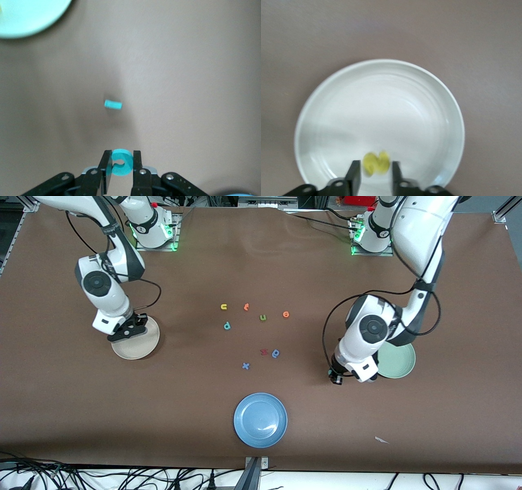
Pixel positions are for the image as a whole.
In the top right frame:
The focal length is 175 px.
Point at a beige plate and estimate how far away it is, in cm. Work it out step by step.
Pixel: (333, 117)
Edges: (297, 124), (462, 123)
Span in pixels = sqrt((462 - 297)^2 + (124 - 123)^2) = 165 px
True span: about 19.0 cm
Depth = focal length * true span / span in pixels = 175 * 19.0 / 165 = 20.2 cm
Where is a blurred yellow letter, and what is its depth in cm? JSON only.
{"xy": [377, 164], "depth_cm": 21.8}
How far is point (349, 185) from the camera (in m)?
0.123
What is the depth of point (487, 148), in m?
0.253
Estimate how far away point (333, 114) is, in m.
0.201
